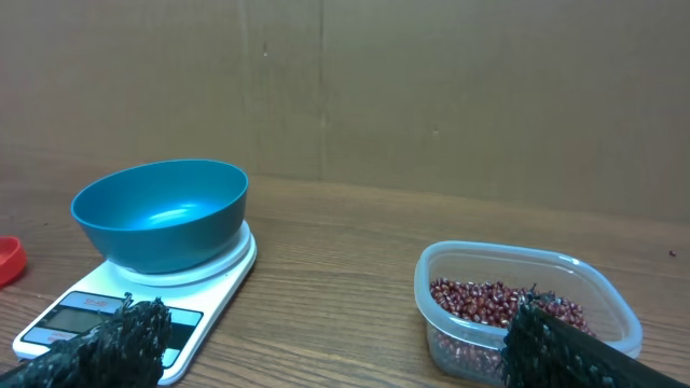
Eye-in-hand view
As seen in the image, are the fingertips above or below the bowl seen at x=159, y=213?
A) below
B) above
A
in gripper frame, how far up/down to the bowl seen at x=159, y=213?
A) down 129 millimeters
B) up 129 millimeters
A
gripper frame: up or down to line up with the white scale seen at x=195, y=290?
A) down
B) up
A
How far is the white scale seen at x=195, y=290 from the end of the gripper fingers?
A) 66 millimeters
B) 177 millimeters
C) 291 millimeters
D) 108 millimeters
C
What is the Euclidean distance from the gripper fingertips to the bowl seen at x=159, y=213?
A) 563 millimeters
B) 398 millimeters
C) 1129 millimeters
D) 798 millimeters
B
